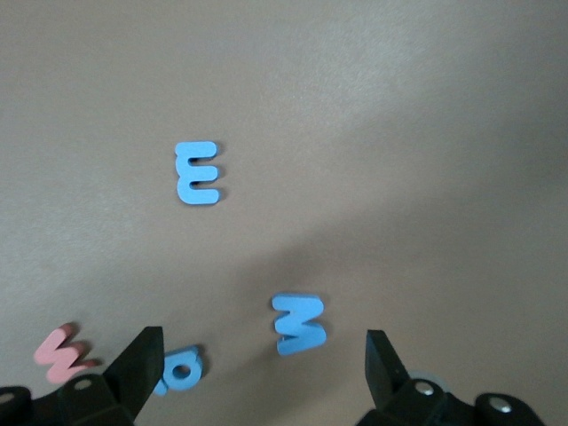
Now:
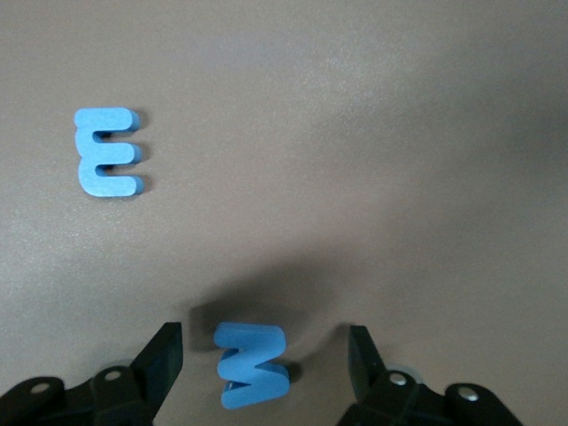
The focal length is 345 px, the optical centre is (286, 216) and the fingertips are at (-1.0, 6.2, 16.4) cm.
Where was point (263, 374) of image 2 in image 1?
[307, 329]
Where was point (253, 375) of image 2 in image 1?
[300, 330]
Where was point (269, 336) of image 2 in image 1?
[311, 302]
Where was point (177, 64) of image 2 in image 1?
[245, 108]
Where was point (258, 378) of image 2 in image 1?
[304, 332]
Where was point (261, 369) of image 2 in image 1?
[306, 325]
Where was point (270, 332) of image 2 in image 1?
[312, 299]
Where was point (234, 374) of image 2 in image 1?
[287, 329]
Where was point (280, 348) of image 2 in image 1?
[319, 310]
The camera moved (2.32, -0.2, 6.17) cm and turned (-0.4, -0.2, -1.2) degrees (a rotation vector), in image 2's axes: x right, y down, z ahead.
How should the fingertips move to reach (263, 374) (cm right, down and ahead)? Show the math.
Same point in image 1: (307, 329)
Lens distortion: small
Corrected for the turn = (307, 329) rotated by (0.4, 0.2, 1.2) degrees = (306, 327)
Parallax in y = 327 - 374 = -47 px
Pixels from centre = 327 - 216 = 111 px
Depth = (focal length * move down - pixels from centre * move ahead) / parallax = (345 * (-0.2) - 111 * 6.17) / (-47) = (-69 - 684.87) / (-47) = -753.87 / (-47) = 16.0 cm
Right of the camera = (x - centre x) * depth / focal length = (263 - 286) * 16.0 / 345 = -1.1 cm
Down from the camera = (y - centre y) * depth / focal length = (374 - 216) * 16.0 / 345 = 7.3 cm
Offset = (right, down, depth) - fingertips = (-1.1, 7.3, 16.0) - (-1.0, 6.2, 16.4) = (-0.1, 1.1, -0.4) cm
Between the fingers? maybe
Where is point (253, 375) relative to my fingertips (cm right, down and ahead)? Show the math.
Same point in image 1: (300, 330)
Lens distortion: small
Corrected for the turn = (300, 330) rotated by (0.4, 0.2, 1.2) degrees = (299, 328)
Parallax in y = 328 - 375 = -47 px
Pixels from centre = 328 - 216 = 112 px
Depth = (focal length * move down - pixels from centre * move ahead) / parallax = (345 * (-0.2) - 112 * 6.17) / (-47) = (-69 - 691.04) / (-47) = -760.04 / (-47) = 16.2 cm
Right of the camera = (x - centre x) * depth / focal length = (253 - 286) * 16.2 / 345 = -1.5 cm
Down from the camera = (y - centre y) * depth / focal length = (375 - 216) * 16.2 / 345 = 7.5 cm
Offset = (right, down, depth) - fingertips = (-1.5, 7.5, 16.2) - (-1.0, 6.2, 16.4) = (-0.5, 1.3, -0.2) cm
Between the fingers? maybe
